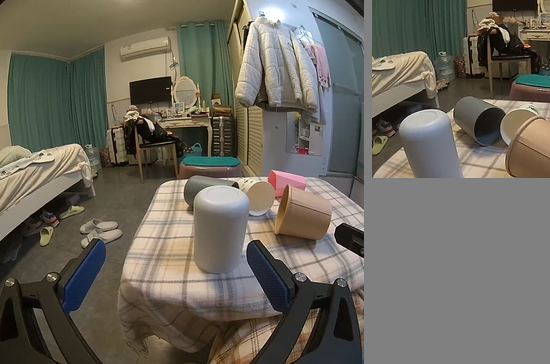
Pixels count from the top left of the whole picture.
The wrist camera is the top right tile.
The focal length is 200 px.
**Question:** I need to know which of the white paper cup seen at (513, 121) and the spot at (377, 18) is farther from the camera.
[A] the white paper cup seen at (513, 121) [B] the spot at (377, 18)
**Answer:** B

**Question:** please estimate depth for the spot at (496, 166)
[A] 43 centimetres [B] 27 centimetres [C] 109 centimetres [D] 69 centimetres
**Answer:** B

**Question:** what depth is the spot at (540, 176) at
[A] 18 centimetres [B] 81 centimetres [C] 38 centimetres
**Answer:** A

